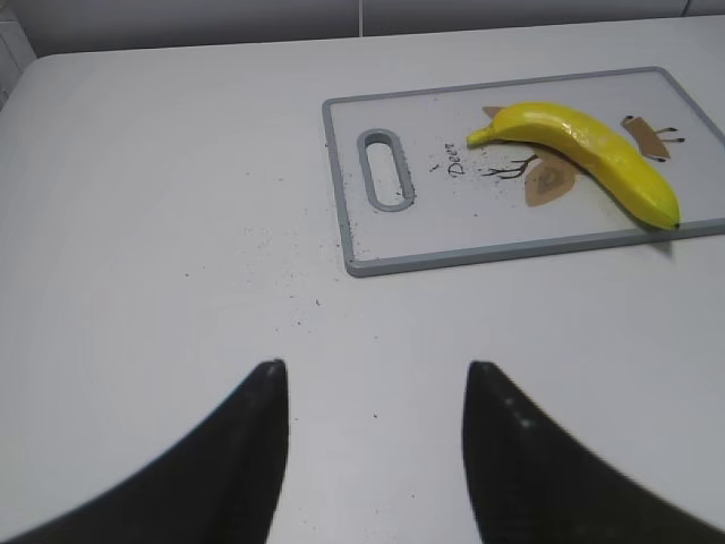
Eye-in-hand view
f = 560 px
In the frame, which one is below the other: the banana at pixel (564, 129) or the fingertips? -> the fingertips
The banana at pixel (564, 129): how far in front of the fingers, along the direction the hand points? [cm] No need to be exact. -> about 39 centimetres
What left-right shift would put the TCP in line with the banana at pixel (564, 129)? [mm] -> 168 millimetres to the right
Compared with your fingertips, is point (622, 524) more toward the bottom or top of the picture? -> bottom
